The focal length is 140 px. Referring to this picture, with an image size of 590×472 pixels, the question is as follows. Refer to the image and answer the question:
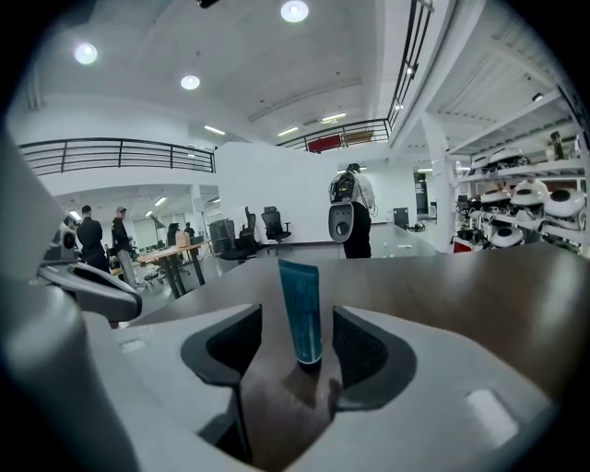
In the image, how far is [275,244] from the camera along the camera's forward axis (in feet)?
12.74

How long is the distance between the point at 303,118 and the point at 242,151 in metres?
4.68

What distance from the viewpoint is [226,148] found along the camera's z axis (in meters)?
3.63

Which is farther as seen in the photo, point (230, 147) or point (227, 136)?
point (227, 136)

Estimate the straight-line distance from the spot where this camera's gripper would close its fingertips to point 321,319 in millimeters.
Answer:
96

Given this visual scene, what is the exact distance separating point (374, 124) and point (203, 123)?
6.23 meters

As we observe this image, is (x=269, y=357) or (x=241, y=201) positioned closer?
(x=269, y=357)

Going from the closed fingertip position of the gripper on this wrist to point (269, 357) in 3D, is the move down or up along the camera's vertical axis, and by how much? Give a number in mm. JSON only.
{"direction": "down", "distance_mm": 75}

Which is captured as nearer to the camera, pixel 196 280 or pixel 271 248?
pixel 196 280

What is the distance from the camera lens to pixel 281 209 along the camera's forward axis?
352.6 centimetres

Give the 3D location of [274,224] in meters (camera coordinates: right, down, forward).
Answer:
(-0.565, -0.376, 3.437)

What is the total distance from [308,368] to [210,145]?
824.6 centimetres

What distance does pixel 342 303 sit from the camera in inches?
7.81

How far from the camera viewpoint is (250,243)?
2100 mm

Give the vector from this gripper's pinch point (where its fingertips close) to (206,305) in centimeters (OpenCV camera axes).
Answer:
(-16.6, 7.4, 12.1)

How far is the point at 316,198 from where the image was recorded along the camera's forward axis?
3232 mm

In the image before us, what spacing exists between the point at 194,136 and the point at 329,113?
649.5cm

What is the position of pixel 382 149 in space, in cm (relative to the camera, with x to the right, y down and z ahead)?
(261.6, -276.2, 346.5)

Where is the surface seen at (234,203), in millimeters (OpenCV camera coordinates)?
(-1864, -1088, 3905)

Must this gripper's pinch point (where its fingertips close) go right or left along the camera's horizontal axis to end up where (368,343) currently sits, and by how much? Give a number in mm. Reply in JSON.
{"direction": "right", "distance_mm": 34}

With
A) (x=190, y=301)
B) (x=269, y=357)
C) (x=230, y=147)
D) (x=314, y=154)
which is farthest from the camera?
(x=230, y=147)

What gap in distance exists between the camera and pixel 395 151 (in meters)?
3.19

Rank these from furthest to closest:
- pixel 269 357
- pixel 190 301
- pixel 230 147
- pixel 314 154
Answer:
pixel 230 147 → pixel 314 154 → pixel 190 301 → pixel 269 357

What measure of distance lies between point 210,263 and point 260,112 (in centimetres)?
665.0

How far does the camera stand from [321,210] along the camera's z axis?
3265 millimetres

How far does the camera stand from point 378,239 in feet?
10.15

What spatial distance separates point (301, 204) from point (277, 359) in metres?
3.39
